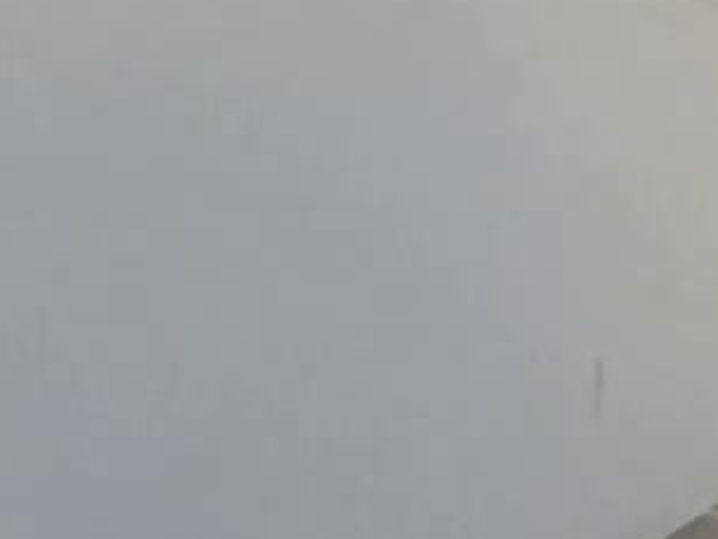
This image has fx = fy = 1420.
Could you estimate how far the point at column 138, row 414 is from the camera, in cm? 52.8cm.
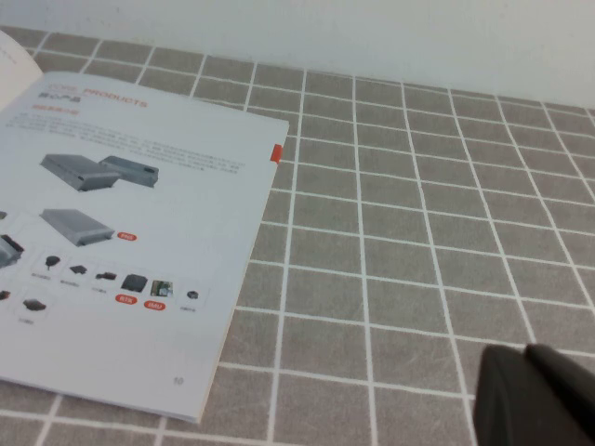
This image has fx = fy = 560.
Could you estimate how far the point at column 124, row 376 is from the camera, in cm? 26.3cm.
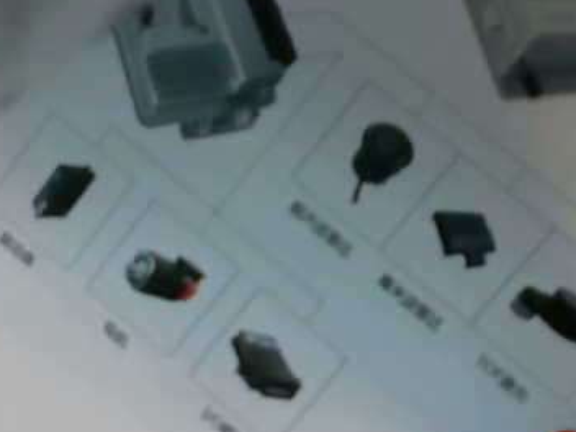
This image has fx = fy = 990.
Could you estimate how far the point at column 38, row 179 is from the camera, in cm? 13.8cm.
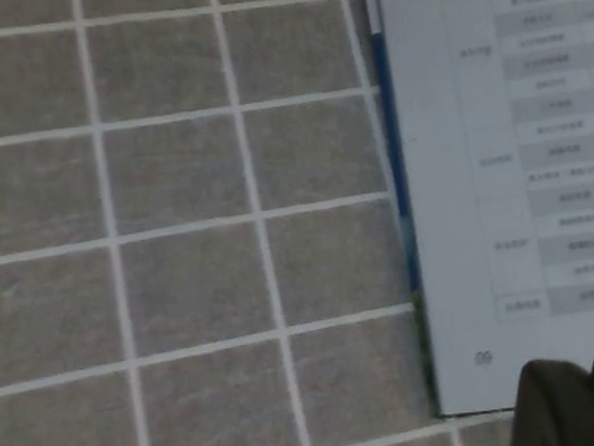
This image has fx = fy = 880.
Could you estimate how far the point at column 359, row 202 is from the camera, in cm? 32.0cm.
